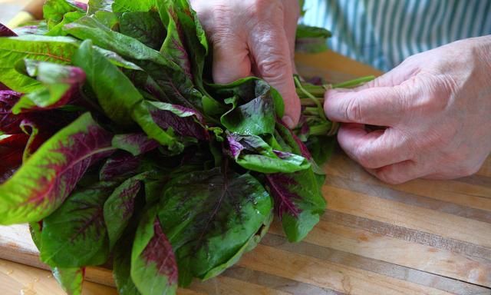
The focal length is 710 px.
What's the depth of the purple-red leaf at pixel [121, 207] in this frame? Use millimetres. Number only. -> 522
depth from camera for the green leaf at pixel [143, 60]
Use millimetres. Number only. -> 542
